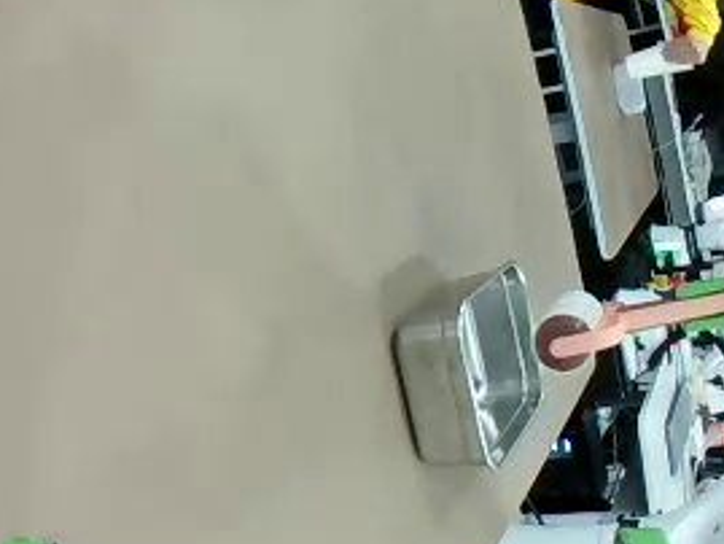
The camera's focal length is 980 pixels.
the point at (165, 319) depth from viewpoint: 44.9 cm
the point at (208, 60) / the point at (165, 319) distance: 15.3 cm
the point at (695, 386) depth from viewpoint: 293.6 cm
estimated depth of the point at (421, 539): 67.9 cm
the point at (208, 60) observed depth: 51.8 cm
closer one (the point at (652, 367), the point at (87, 461)): The point at (87, 461)
